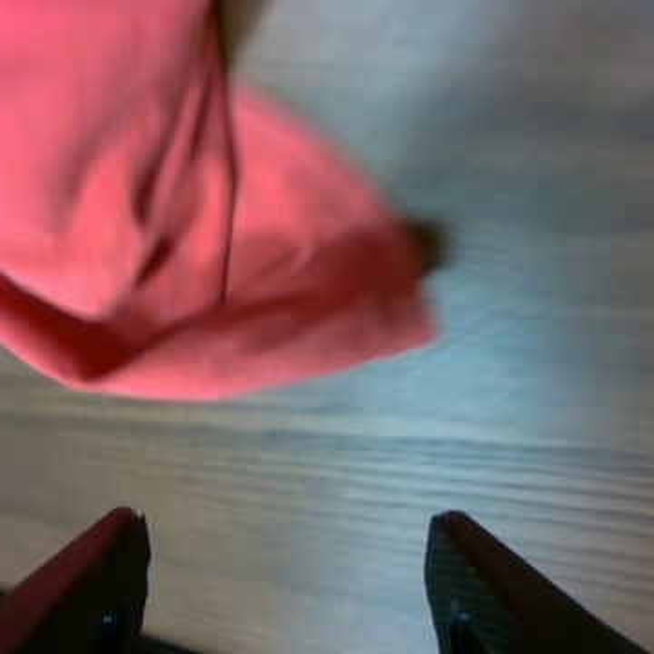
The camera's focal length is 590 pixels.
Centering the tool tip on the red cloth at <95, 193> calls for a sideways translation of 2.1 inches left.
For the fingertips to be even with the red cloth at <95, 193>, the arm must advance 3.5 inches.
